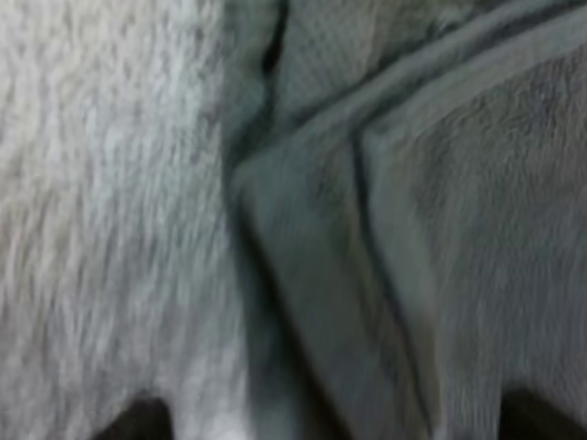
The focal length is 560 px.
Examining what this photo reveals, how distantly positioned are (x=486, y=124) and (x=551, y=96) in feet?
0.083

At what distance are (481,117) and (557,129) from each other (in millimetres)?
33

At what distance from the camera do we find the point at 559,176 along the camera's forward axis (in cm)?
17.8

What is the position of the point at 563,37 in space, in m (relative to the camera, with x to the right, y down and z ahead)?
(0.071, -0.053, 0.155)

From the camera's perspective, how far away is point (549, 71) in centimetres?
15.7

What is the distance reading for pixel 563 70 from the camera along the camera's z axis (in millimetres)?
160

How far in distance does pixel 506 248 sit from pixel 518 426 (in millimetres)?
99

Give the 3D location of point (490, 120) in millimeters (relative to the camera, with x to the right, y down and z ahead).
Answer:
(50, -30, 152)

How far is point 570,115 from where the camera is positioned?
0.169m

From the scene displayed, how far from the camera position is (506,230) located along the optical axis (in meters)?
0.173

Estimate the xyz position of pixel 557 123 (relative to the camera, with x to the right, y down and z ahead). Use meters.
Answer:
(0.075, -0.032, 0.167)

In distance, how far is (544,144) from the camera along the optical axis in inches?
6.58

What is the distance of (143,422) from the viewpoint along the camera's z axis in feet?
0.277

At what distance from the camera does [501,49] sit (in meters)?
0.146

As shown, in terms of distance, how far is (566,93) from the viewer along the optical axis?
6.45 inches

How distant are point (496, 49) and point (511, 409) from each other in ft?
0.313

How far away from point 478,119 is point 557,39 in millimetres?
33
